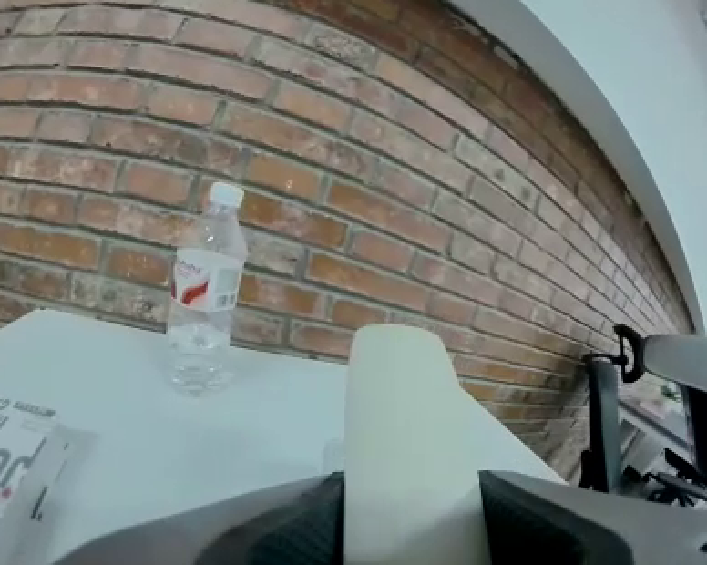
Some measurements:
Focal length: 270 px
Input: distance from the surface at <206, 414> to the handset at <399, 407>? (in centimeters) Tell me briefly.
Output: About 26.7 centimetres, straight-line.
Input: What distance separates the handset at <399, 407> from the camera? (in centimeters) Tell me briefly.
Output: Estimated at 8.6 centimetres.
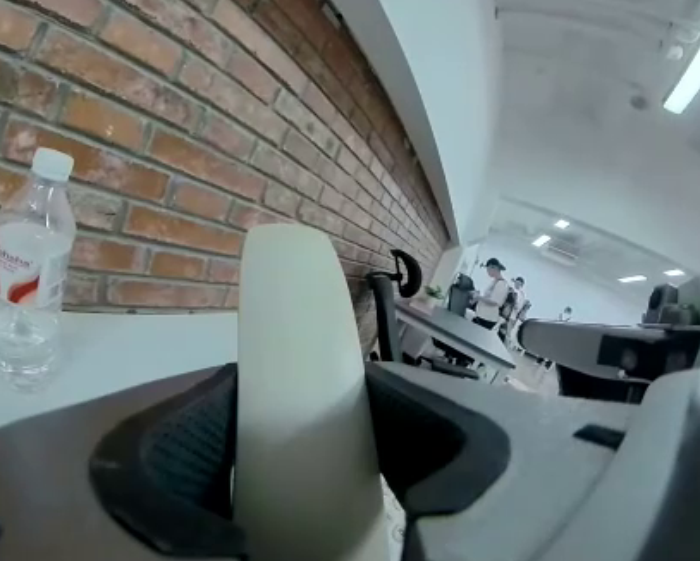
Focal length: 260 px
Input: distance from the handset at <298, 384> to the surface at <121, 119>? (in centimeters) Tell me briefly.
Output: About 37.6 centimetres, straight-line.
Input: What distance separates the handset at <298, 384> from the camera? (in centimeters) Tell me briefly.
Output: Estimated at 8.5 centimetres.
